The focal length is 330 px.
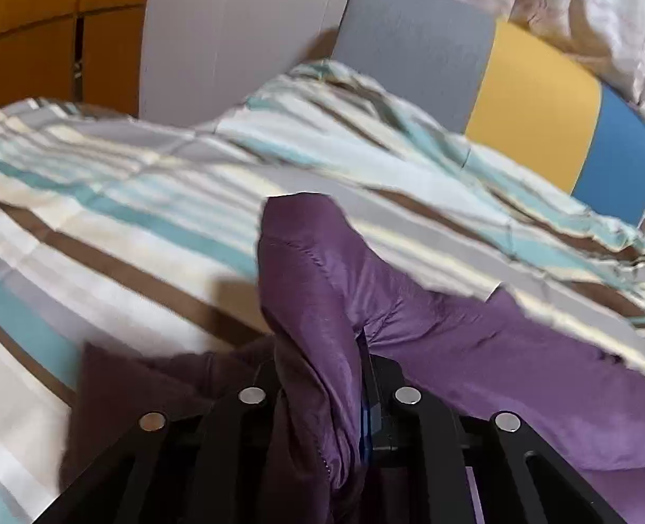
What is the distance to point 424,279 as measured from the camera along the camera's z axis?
252 millimetres

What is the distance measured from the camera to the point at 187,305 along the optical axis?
0.183 m

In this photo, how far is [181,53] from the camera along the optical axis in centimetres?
105.4

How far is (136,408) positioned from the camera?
0.107 meters

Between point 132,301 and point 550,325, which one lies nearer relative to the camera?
point 132,301

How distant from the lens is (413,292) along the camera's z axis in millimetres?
169

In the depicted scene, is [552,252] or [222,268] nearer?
[222,268]

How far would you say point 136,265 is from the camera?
0.625ft

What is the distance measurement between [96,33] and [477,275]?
1.400 meters

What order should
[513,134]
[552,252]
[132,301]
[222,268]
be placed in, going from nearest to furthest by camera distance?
[132,301] → [222,268] → [552,252] → [513,134]

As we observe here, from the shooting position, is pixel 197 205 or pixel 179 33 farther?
pixel 179 33

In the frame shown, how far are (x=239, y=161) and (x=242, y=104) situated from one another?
23.3 centimetres

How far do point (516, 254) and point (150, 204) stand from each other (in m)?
0.407

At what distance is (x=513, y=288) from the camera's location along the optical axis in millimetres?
274

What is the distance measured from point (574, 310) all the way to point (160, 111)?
62.89 inches

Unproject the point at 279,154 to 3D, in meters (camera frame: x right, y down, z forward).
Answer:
(-0.049, -0.123, 0.358)

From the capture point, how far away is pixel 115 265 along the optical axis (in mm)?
186

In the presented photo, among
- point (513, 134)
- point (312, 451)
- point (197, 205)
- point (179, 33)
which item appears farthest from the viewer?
point (179, 33)

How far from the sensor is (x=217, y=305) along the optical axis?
189 mm

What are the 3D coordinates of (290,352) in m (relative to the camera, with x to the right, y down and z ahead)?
(-0.009, 0.026, 0.091)

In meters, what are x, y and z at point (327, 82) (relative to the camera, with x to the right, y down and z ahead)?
(0.009, -0.404, 0.657)

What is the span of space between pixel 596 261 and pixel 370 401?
0.847 metres

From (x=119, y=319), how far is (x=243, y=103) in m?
0.437
